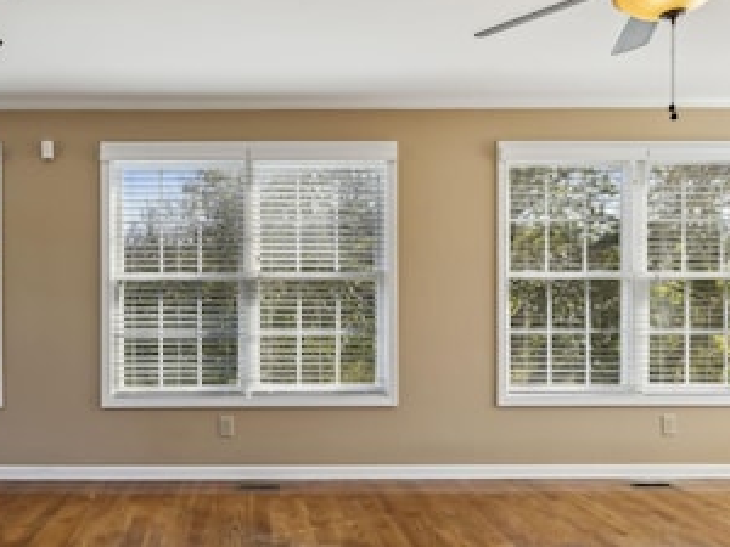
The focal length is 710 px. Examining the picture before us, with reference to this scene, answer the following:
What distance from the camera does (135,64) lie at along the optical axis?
162 inches

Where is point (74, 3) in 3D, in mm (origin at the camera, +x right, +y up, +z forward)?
(-1386, 1287, 3215)

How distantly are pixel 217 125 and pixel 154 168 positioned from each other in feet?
1.80

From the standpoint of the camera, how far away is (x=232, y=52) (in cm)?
402

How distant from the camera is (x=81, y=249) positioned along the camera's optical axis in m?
4.77

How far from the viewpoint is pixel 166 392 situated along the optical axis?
4.87m

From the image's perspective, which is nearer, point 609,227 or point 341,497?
point 341,497

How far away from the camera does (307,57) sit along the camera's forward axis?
418 cm

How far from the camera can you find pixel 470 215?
5.26 m

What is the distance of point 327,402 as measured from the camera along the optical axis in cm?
500

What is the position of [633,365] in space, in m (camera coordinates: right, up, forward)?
(1.85, -0.66, 5.44)

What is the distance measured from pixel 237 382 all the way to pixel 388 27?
257 cm

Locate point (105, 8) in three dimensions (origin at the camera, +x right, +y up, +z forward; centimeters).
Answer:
(-126, 128, 330)

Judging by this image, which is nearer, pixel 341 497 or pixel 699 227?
pixel 341 497

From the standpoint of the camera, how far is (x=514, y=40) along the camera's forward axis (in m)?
4.14

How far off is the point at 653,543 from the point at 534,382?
153 centimetres

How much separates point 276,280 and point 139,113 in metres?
1.54

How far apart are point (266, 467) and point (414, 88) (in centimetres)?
281

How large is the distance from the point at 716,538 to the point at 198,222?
3.60 meters

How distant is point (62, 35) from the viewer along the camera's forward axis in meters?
3.59
